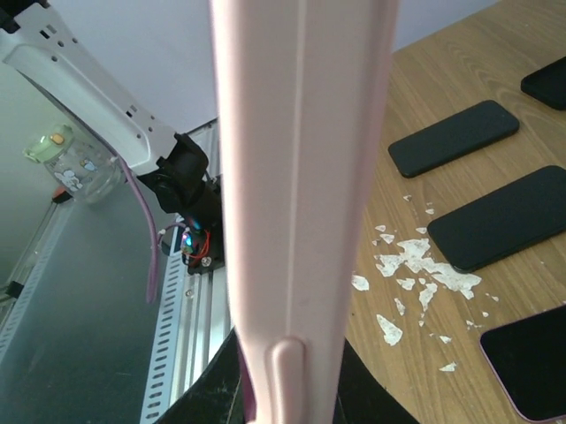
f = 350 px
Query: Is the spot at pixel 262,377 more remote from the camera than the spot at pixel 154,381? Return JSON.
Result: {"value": false}
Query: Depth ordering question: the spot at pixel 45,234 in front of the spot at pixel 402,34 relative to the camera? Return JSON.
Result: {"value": false}
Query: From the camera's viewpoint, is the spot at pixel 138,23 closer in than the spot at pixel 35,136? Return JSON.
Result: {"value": true}
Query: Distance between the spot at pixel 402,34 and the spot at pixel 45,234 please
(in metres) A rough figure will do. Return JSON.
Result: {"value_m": 0.91}
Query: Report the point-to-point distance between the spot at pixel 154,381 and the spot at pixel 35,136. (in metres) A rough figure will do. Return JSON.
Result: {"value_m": 0.61}
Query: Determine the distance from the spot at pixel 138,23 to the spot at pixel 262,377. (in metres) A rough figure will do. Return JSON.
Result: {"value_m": 0.73}
